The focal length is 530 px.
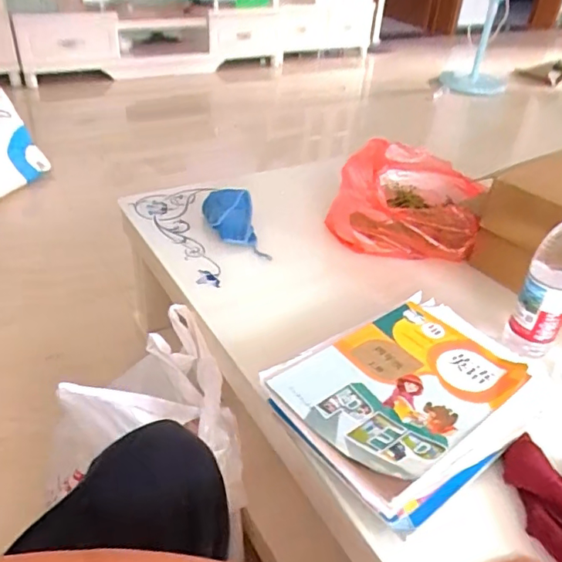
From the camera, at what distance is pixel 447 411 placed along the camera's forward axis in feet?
1.91

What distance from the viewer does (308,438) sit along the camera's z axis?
54.4 centimetres

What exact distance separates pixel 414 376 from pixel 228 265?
38.6cm

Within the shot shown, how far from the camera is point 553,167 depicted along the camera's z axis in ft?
2.83

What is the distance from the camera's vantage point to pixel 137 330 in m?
1.21

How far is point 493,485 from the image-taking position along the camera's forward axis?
1.872 ft

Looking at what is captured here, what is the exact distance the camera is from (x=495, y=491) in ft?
1.87

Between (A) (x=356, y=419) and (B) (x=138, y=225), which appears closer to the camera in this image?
(A) (x=356, y=419)

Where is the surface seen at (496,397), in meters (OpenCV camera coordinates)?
(0.244, 0.131, 0.602)

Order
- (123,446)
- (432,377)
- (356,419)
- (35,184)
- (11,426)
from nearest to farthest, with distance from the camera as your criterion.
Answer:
(123,446) → (356,419) → (432,377) → (11,426) → (35,184)

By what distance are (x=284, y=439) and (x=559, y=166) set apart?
0.62 metres

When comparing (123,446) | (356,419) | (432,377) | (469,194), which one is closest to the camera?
(123,446)

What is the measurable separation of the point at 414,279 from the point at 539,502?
0.43 meters

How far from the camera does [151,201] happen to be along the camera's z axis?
3.435 feet

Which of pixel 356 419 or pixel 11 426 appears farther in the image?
pixel 11 426

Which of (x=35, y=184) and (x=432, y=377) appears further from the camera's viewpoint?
(x=35, y=184)

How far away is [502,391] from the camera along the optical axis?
60.6 centimetres

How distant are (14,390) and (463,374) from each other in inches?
43.55

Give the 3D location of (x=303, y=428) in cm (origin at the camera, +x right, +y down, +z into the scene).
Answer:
(2.3, 15.3, 55.0)

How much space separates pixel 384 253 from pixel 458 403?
0.35 m

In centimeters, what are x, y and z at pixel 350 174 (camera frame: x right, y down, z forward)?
(11.5, -17.8, 88.8)

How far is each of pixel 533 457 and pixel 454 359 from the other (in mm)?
135

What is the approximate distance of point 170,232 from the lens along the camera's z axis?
0.96m
